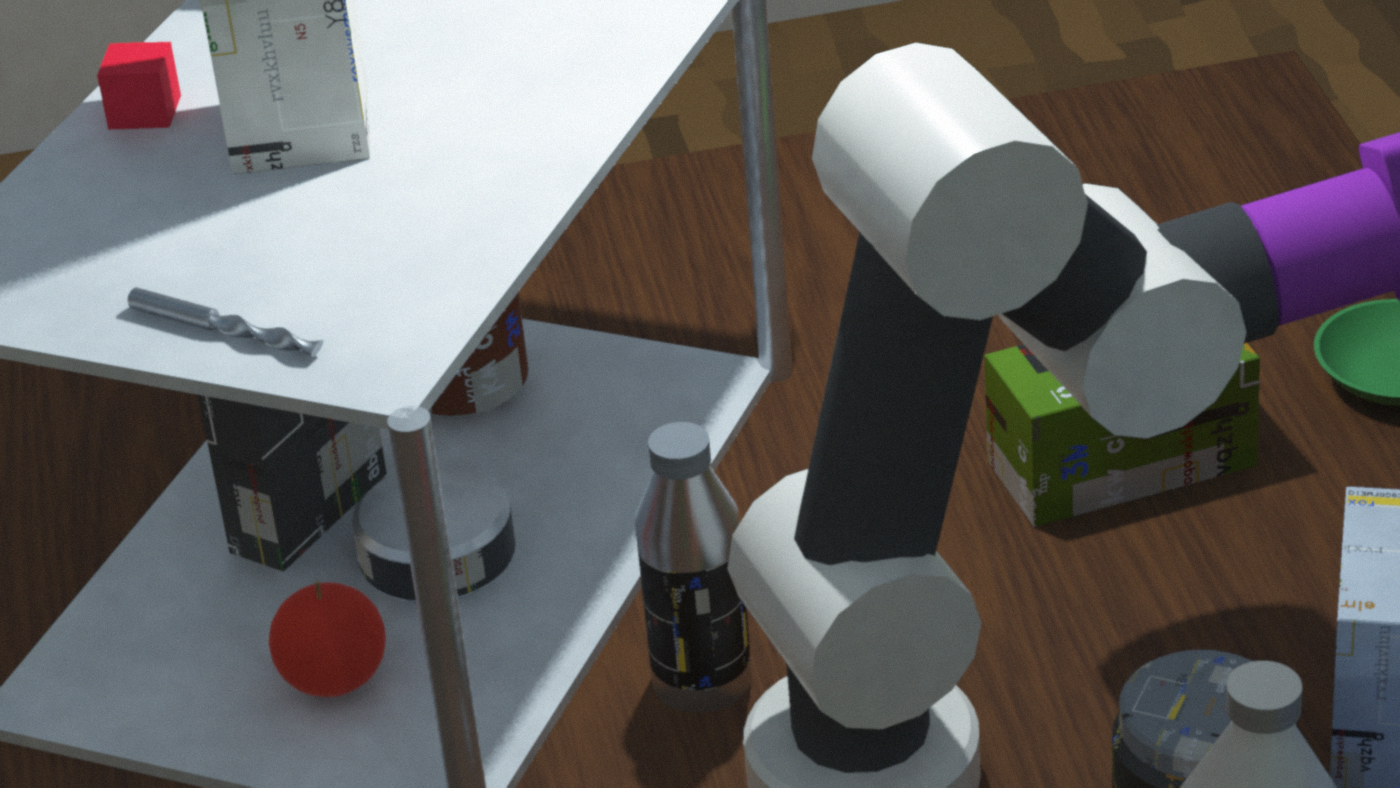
The vector from the can at pixel (x=467, y=527) to the cube at pixel (x=139, y=85) has a length of 0.29 metres.
Measured from the camera, the bottle at pixel (x=690, y=576) is 1.64 metres away.
The distance from the camera to the cube at pixel (x=139, y=85) comes out to 1.67 metres.
